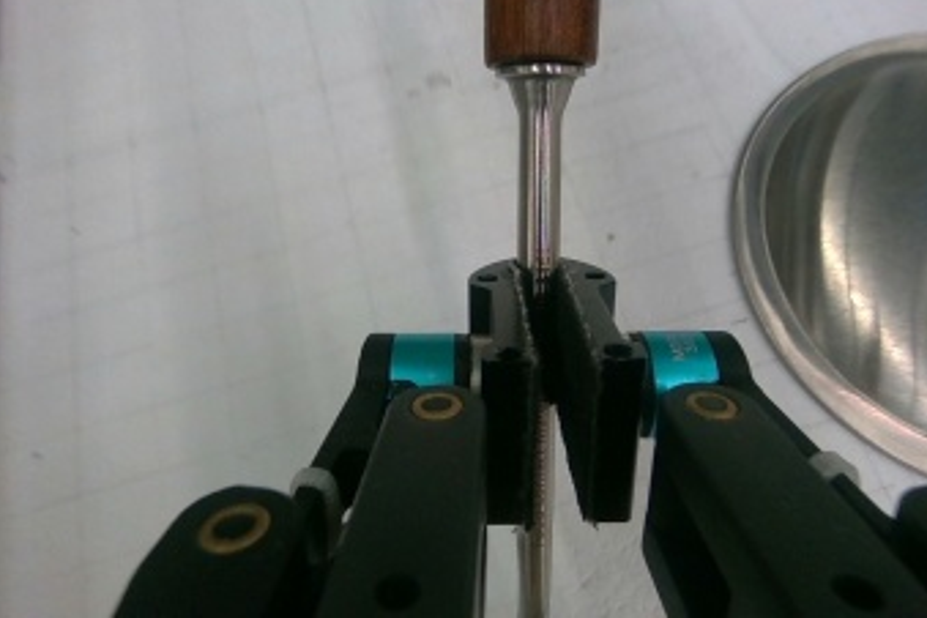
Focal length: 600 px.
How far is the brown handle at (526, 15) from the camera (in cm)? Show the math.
Actual size ≈ 1.7 cm
Edges: (485, 15), (597, 15)
Size in pixels = 597 - 485 = 112 px
Depth = focal length * actual size / size in pixels = 600 * 1.7 / 112 = 9.1 cm
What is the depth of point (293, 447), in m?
0.17
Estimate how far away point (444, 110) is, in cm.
20.2
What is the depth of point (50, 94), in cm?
22.2
